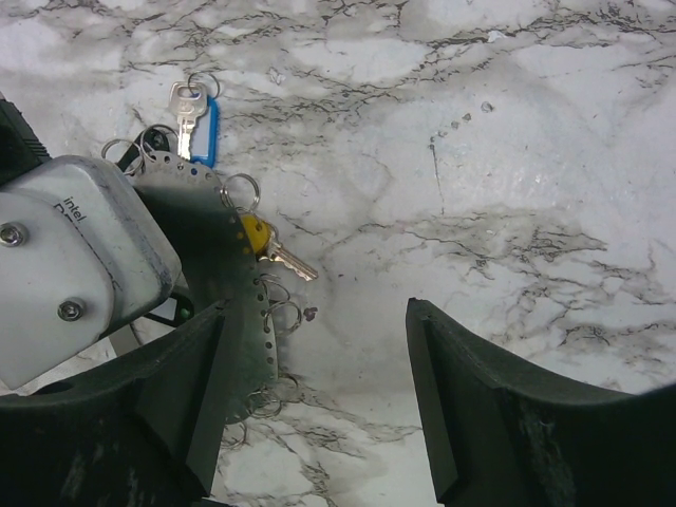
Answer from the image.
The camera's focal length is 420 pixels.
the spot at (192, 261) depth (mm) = 250
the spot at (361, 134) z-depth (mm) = 238
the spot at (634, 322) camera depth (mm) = 228
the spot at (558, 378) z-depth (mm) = 77
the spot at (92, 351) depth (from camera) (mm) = 276
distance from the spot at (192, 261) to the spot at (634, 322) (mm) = 256
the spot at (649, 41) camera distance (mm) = 213
